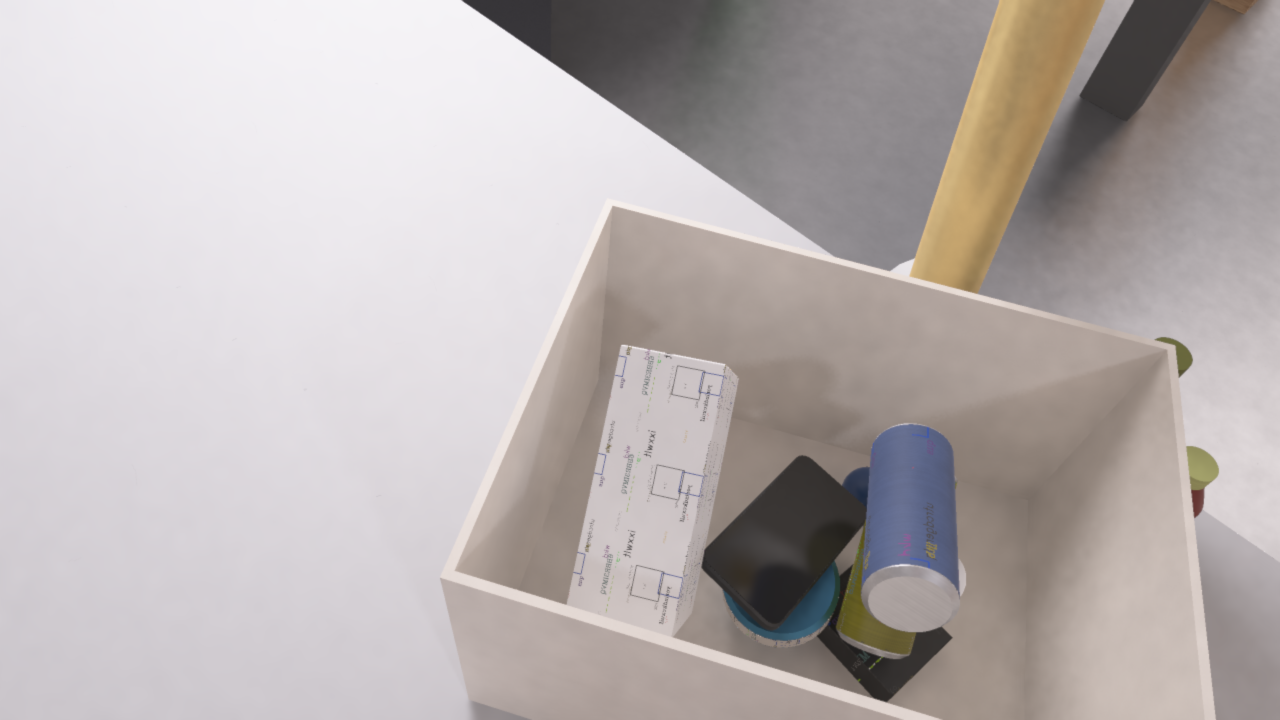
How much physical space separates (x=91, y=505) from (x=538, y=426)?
0.39m

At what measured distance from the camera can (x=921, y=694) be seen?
67.1cm

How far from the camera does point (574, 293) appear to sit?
1.934 feet

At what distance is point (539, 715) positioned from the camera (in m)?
0.62

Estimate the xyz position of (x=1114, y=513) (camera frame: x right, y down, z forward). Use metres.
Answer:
(0.324, 0.105, 0.615)

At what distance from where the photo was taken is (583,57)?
2171 millimetres

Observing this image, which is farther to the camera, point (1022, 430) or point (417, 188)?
point (417, 188)

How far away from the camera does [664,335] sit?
73.9 centimetres

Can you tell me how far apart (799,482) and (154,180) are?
2.346ft

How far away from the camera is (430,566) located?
2.299 ft

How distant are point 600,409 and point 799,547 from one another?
0.23 metres

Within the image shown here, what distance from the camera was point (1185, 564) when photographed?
0.51 metres

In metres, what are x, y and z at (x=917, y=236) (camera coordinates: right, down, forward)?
(0.586, -0.261, 1.902)

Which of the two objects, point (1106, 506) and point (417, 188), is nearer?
point (1106, 506)

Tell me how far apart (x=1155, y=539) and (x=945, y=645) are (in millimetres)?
197

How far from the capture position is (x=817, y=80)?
219.6cm

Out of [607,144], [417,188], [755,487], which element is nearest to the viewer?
[755,487]

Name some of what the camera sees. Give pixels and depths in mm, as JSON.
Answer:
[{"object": "can", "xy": [911, 530], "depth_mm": 511}, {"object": "phone", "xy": [784, 541], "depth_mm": 641}]
